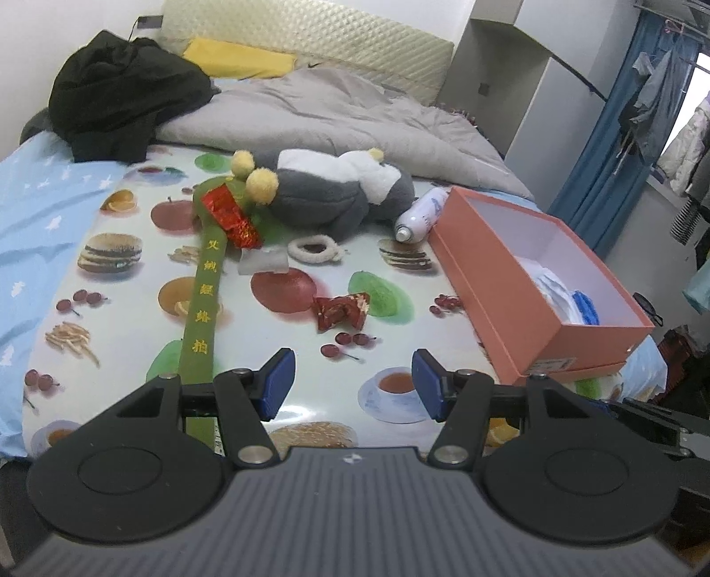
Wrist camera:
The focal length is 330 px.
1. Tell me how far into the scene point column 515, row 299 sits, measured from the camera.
38.1 cm
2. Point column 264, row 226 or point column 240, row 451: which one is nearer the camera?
point column 240, row 451
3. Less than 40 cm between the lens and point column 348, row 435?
yes
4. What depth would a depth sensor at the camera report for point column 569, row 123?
180.1 cm
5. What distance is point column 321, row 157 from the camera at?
50.1 cm
